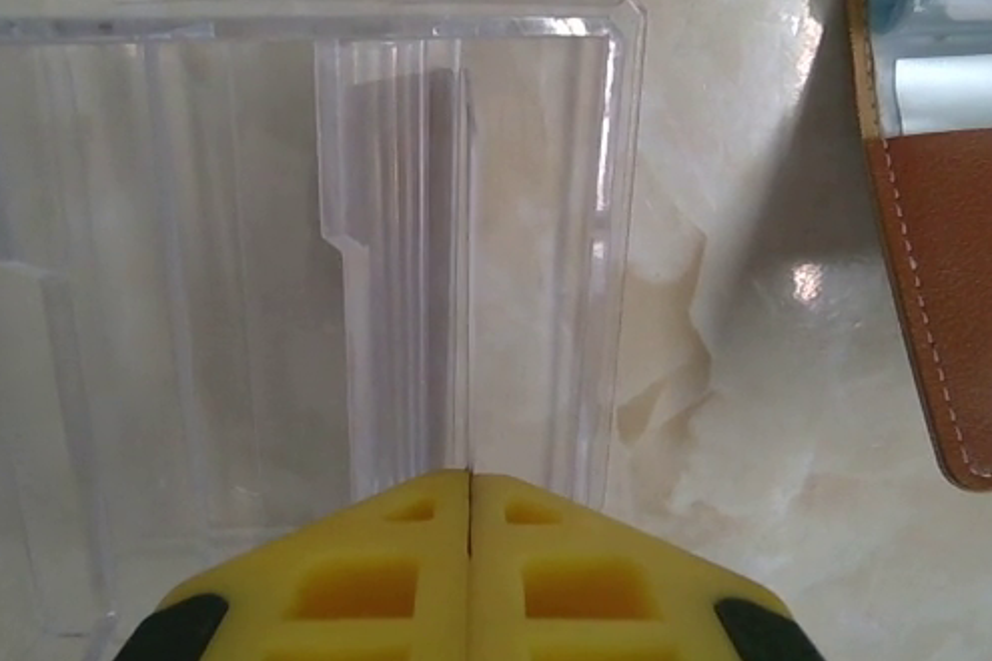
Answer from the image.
Please say if the rack at 239,301 is on the left or right of the tool. Reply in plain English.
=> That's left.
How much more must the gripper move forward for its fingers to be level with the rack at 239,301? (in m) Reply in plain English.
=> About 0.05 m.
